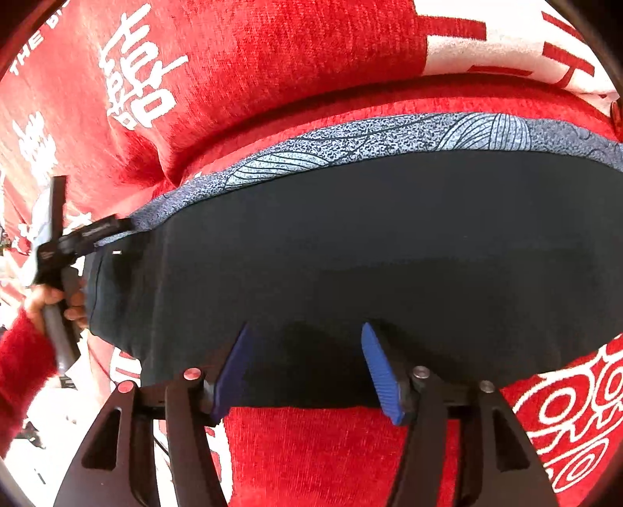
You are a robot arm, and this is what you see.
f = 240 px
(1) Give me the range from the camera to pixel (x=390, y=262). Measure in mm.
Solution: 123 mm or so.
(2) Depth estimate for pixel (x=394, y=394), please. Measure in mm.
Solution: Depth: 69 mm.
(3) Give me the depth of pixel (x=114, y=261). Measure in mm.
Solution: The camera is 264 mm from pixel (x=114, y=261).
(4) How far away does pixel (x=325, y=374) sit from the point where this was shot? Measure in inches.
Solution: It's roughly 4.7 in from the lens.
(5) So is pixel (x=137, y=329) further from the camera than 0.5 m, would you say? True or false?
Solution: False.
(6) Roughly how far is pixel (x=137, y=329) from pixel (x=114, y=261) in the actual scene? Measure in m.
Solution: Estimated: 0.137 m.
